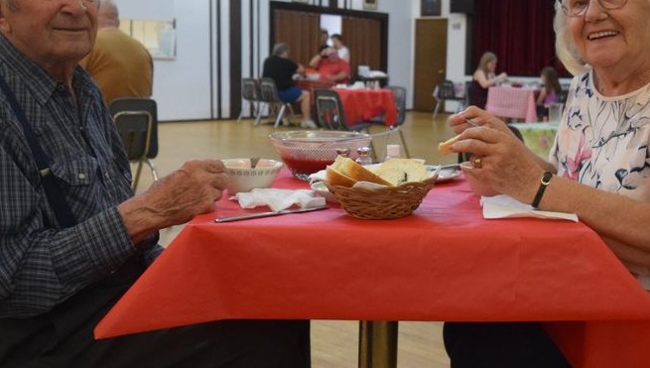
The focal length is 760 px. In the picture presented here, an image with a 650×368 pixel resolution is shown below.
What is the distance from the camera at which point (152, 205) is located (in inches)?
55.4

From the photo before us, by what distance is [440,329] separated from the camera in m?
3.19

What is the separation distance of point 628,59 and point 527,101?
864 centimetres

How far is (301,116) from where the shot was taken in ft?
47.0

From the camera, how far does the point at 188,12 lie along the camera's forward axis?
1315 centimetres

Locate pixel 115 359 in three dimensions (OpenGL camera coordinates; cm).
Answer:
(-38, -32, -140)

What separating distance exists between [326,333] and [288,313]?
1.90 m

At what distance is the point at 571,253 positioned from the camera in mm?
1173

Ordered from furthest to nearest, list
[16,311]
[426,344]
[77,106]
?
1. [426,344]
2. [77,106]
3. [16,311]

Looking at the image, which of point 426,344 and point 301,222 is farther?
point 426,344

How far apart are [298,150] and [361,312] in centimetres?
63

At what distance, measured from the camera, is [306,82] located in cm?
1350

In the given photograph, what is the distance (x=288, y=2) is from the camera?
14.7m

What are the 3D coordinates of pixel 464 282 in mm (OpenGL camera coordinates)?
(220, -155, -1188)

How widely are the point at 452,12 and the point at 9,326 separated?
629 inches

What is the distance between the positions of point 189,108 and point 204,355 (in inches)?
490

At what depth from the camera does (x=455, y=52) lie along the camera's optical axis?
658 inches

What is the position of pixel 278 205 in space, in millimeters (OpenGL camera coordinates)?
(-82, -39, -1340)

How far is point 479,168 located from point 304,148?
504mm

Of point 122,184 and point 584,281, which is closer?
point 584,281

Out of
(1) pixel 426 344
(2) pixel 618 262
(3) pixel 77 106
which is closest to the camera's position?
(2) pixel 618 262

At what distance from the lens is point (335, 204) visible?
1411 mm
